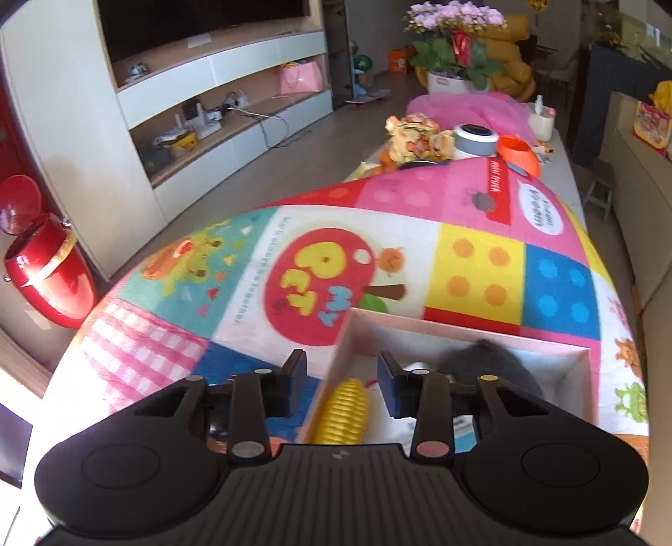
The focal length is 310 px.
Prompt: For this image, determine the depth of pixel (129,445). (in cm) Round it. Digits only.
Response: 5

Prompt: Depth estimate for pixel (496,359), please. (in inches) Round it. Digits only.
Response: 7

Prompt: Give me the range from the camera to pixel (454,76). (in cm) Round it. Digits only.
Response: 94

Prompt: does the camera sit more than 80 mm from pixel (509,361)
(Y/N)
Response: Y.

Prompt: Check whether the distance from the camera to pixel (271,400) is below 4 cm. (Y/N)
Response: N.

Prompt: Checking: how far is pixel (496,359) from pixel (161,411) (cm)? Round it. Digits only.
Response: 20

